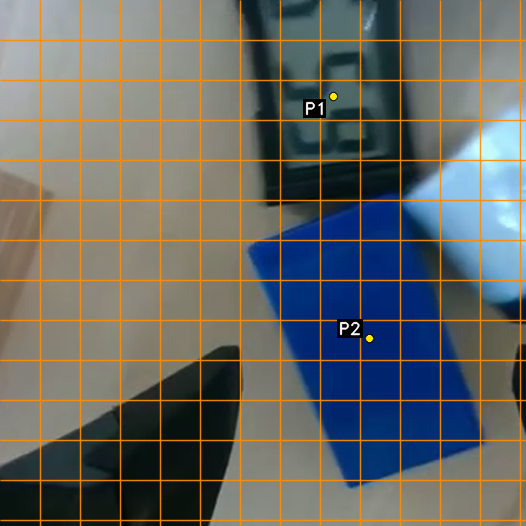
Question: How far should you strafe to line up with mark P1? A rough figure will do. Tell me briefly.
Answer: Something like 0.01m to the left.

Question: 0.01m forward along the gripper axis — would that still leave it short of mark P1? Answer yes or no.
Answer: yes

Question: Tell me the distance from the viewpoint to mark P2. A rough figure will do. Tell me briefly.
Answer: Looks like 0.11m.

